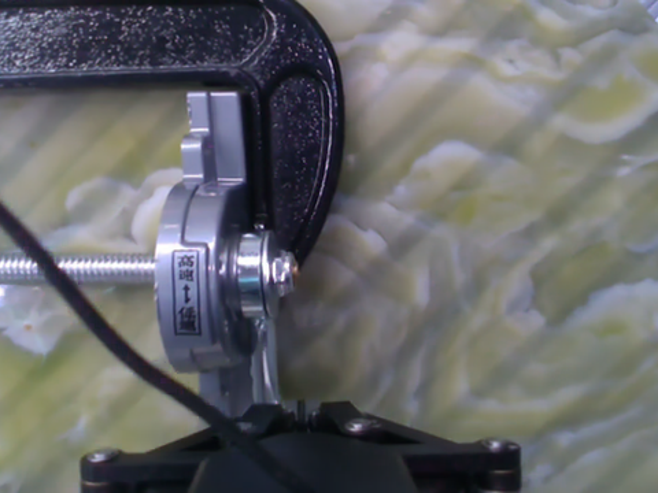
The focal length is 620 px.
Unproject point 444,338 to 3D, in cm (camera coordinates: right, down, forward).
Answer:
(5.7, 4.5, 30.5)

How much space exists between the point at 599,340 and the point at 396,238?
0.11 metres

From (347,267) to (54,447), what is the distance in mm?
177

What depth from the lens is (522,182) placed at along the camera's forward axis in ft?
0.96

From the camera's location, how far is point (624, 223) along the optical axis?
11.64 inches

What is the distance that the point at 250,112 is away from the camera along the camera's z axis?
0.27m

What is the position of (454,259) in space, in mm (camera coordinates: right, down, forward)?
(60, 6, 298)

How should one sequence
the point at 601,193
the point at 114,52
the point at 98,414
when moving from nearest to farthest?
the point at 114,52, the point at 601,193, the point at 98,414

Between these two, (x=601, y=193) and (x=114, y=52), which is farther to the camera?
(x=601, y=193)

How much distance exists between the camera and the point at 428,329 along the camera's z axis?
0.998 feet

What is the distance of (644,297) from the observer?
302 millimetres

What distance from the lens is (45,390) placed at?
311 millimetres

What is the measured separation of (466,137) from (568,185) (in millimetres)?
53

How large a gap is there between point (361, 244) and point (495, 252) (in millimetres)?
64

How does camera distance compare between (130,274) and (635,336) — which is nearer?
(130,274)

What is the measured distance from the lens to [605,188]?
29.3 centimetres

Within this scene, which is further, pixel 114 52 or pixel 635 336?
pixel 635 336

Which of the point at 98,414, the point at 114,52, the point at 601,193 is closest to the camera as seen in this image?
the point at 114,52

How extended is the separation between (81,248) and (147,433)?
0.10m

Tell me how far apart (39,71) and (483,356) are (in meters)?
0.24

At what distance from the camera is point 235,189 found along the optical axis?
0.819 ft

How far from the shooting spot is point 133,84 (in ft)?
0.90

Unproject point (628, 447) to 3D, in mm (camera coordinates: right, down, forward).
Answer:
(149, 100, 314)
